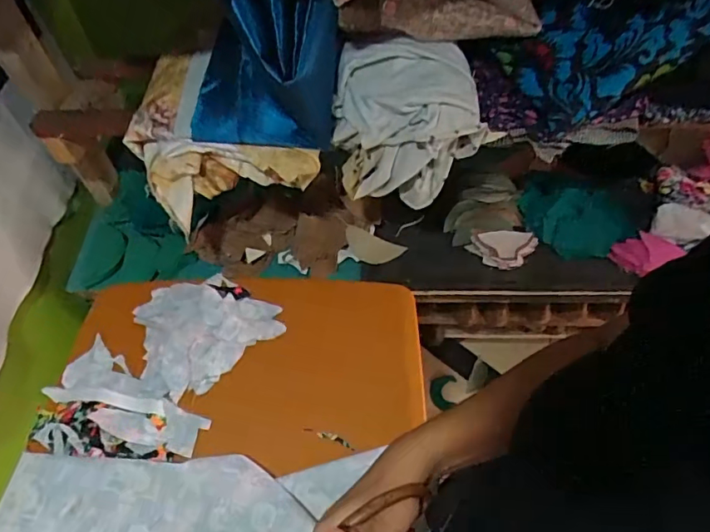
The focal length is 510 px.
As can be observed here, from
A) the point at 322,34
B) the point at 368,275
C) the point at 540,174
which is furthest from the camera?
the point at 540,174

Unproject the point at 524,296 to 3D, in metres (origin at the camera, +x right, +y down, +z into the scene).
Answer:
(0.286, 0.051, 0.869)

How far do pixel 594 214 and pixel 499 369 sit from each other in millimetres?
660

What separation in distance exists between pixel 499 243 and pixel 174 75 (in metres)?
0.556

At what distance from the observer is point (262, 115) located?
0.666m

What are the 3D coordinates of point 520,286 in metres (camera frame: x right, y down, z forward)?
(0.274, 0.034, 0.848)

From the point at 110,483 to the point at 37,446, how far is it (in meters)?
0.128

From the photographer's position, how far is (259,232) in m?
0.918

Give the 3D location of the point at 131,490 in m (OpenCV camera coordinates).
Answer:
(-0.244, 0.246, 0.562)

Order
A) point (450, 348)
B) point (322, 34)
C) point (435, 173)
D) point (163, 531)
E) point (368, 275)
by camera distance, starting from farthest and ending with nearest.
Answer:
1. point (450, 348)
2. point (368, 275)
3. point (435, 173)
4. point (322, 34)
5. point (163, 531)

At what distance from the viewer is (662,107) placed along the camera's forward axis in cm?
66.7

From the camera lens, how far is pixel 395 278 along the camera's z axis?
0.872 meters

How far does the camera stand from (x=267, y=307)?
2.382 ft

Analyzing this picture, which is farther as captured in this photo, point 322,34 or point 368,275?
point 368,275

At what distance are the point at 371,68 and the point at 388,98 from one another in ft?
0.163

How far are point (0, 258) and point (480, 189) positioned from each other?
788mm

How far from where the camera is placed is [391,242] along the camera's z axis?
2.955 feet

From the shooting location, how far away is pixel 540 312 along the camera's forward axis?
103.4cm

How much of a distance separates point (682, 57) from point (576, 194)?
13.03 inches

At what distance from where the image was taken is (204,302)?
716 mm

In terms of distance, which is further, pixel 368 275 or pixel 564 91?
pixel 368 275

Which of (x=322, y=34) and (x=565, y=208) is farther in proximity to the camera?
(x=565, y=208)

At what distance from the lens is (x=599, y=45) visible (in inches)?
24.88
